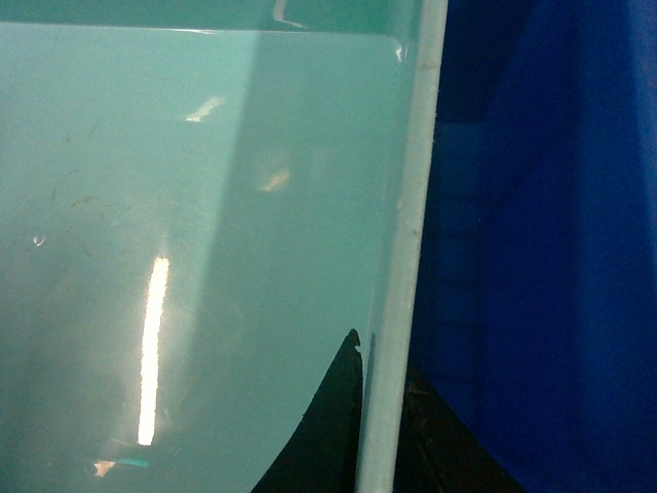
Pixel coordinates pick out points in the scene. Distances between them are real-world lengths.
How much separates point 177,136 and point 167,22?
2.18 inches

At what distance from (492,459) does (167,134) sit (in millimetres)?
168

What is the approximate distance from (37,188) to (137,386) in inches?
3.81

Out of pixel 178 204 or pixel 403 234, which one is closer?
pixel 403 234

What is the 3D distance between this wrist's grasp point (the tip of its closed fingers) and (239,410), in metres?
0.07

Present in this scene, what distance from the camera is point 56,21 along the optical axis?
191 mm

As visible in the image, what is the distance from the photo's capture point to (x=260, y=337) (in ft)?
0.50

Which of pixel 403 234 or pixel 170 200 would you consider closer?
pixel 403 234

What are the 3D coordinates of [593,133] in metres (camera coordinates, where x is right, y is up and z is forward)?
(0.087, 0.041, 0.138)

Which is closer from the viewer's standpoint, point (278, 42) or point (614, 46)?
point (614, 46)

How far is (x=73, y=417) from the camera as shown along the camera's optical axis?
0.15 meters

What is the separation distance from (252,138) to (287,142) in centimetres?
1.5

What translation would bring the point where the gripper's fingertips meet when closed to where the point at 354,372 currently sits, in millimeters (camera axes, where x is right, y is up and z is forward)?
(-5, -1, -20)

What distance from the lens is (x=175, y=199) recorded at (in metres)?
0.17

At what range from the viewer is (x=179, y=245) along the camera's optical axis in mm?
164

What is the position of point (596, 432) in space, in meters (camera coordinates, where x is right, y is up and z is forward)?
(0.076, -0.052, 0.119)

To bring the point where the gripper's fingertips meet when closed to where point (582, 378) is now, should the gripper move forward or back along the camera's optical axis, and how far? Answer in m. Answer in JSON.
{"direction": "forward", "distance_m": 0.026}

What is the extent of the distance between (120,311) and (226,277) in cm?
4.4

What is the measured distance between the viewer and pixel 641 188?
113 millimetres

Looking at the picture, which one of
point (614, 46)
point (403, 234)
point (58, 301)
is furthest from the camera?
point (58, 301)

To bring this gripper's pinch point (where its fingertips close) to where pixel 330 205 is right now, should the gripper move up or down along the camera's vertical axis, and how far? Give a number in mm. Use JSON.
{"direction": "up", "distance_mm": 42}

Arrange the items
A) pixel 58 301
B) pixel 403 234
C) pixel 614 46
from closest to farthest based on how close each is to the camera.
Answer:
pixel 403 234
pixel 614 46
pixel 58 301

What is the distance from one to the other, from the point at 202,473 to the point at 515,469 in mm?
124

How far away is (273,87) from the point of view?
0.571ft

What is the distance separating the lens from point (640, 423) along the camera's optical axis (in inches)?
4.10

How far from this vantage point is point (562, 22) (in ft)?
0.55

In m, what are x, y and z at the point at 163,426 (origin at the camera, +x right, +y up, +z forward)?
(-0.062, -0.062, 0.148)
